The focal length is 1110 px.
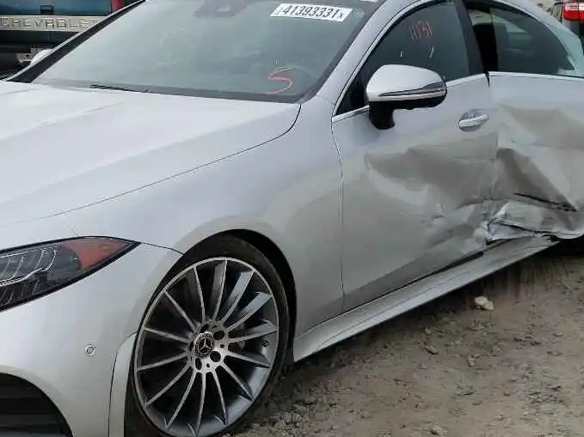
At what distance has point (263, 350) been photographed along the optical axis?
4.01 meters

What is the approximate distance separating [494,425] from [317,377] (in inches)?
30.6

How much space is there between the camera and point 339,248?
4.26 meters

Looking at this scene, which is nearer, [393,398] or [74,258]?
[74,258]

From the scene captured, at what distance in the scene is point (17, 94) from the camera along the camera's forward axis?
476 cm

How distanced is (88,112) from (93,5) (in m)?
7.34

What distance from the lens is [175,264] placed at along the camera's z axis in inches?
141

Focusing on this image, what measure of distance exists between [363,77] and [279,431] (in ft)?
4.82

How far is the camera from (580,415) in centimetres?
432

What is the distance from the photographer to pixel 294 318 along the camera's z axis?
414 centimetres

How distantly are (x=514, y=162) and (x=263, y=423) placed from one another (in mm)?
2002

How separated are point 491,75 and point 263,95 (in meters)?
1.42

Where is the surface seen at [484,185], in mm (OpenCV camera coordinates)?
(895, -150, 5184)

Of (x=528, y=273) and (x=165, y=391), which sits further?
(x=528, y=273)

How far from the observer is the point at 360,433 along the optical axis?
4.08 meters

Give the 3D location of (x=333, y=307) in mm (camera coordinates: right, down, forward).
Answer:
(161, 351, 4331)

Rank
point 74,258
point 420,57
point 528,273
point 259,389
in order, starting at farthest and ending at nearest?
point 528,273 → point 420,57 → point 259,389 → point 74,258

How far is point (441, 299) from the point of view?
5.64 metres

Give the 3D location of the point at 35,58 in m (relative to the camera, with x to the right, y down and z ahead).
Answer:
(-1.23, -0.77, 5.35)

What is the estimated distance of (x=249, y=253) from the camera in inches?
152

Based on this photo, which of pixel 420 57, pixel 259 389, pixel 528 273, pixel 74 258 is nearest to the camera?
pixel 74 258

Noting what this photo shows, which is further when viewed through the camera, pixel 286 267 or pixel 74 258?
pixel 286 267

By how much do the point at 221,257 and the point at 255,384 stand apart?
1.79 feet
